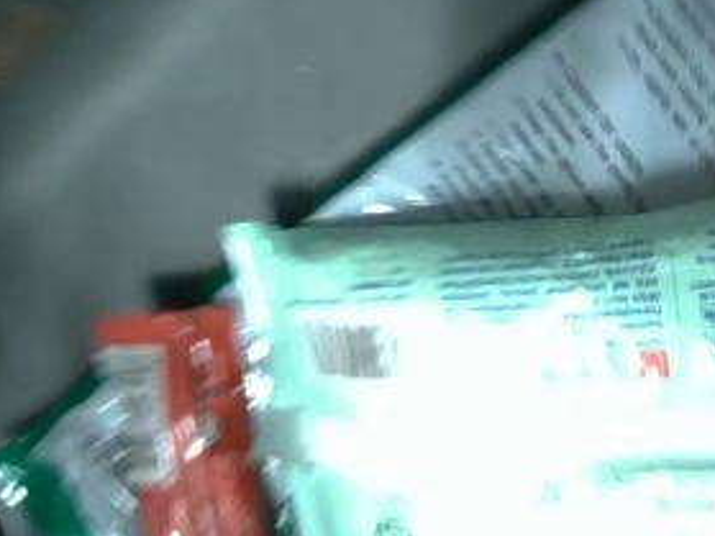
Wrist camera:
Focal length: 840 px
[request] quick q: pixel 152,311 farther from cam than pixel 675,14? Answer yes or no.
[reply] yes
[request] From where this photo was taken, how far away is pixel 675,88?
[reply] Pixel 675,88 lies at roughly 0.162m from the camera.
[request] i need the depth for pixel 334,124
[reply] The picture puts pixel 334,124 at a depth of 0.188m.
[request] distance from pixel 600,434 to pixel 152,311?
[reply] Between pixel 600,434 and pixel 152,311, the distance is 0.114m.
[request] Depth to pixel 693,201, please.
[reply] The estimated depth of pixel 693,201 from the camera is 0.164m.
[request] What depth does the camera see pixel 600,434 at?
[reply] Relative to the camera, pixel 600,434 sits at a depth of 0.162m.
[request] Is distance camera to pixel 267,316 smaller than 0.3m? Answer yes or no.
[reply] yes
